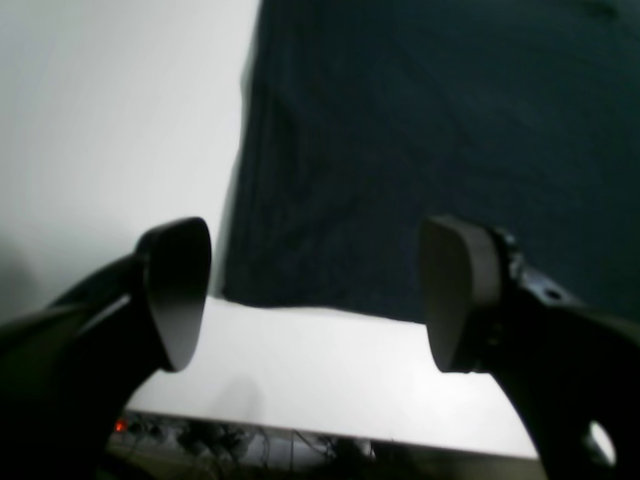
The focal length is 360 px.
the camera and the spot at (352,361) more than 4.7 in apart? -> Yes
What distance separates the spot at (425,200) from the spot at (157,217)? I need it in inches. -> 7 in
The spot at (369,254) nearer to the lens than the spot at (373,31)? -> Yes
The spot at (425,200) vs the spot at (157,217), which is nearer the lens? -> The spot at (157,217)
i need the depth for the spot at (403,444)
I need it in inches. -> 8 in
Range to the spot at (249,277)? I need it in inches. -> 9 in
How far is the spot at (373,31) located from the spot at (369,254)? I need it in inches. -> 9 in
